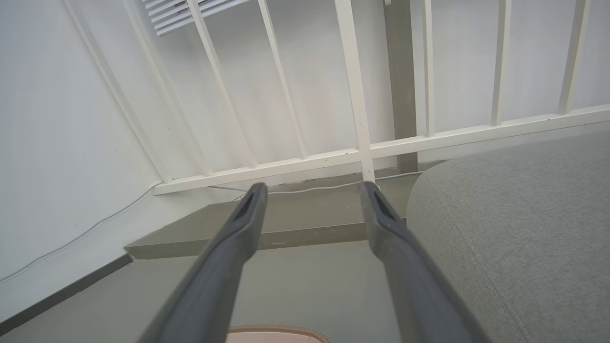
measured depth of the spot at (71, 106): 73.2 cm
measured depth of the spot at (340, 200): 84.1 cm
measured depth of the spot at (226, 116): 103.0 cm
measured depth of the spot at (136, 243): 92.4 cm
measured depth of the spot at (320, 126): 97.3 cm
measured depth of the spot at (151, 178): 92.1 cm
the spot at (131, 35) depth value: 77.0 cm
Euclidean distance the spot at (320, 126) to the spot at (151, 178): 71.0 cm
